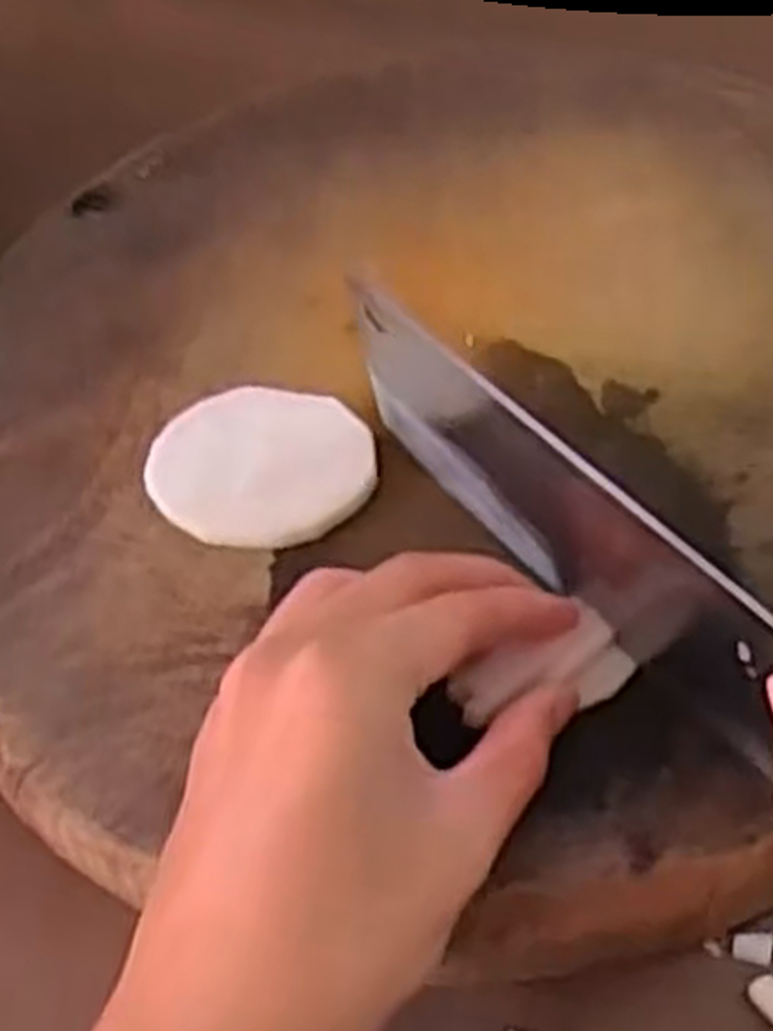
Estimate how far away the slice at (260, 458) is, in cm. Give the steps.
Endpoints: (143, 469), (377, 469)
Real size: about 7.2 cm
Size in pixels = 377 - 143 = 234 px
Focal length: about 1370 px
Distance from the camera = focal length * real size / size in pixels = 1370 * 7.2 / 234 = 42.2 cm
